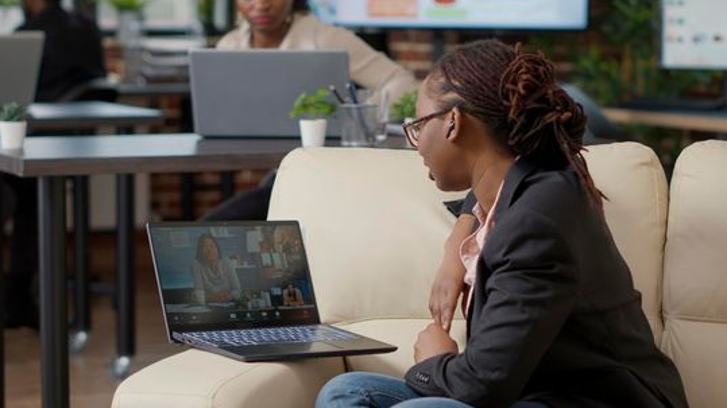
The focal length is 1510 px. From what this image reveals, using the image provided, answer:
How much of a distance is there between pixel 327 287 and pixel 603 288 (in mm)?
746

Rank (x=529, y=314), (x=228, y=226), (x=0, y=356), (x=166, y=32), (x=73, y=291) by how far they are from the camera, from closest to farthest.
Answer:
(x=529, y=314), (x=228, y=226), (x=0, y=356), (x=73, y=291), (x=166, y=32)

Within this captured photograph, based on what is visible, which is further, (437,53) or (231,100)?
(437,53)

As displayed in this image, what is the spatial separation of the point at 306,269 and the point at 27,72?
103 inches

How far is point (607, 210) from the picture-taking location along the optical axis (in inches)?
110

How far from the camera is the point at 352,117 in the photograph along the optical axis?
3.77 meters

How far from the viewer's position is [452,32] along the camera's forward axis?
6.40 m

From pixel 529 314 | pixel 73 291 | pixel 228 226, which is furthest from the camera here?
pixel 73 291

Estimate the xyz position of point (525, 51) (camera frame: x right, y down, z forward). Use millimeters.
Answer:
(255, -240, 2382)

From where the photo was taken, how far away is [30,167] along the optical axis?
3.41 meters

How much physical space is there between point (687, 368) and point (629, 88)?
3829 millimetres

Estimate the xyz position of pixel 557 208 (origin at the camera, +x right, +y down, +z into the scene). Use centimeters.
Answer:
(28, 1, 222)

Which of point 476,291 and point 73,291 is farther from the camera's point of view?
point 73,291

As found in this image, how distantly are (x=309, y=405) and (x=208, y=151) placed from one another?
123 centimetres

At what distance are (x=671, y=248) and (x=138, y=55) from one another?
4.42 m

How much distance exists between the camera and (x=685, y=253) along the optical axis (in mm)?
2755

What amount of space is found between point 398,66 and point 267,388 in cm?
222

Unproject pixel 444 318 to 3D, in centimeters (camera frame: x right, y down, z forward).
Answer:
(14, 20, 262)

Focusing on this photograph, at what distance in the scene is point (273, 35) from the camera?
4.56 meters

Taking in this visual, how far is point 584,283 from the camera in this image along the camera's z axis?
225cm

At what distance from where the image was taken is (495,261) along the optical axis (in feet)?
7.28

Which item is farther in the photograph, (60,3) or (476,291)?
(60,3)

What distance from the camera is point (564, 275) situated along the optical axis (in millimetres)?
2182
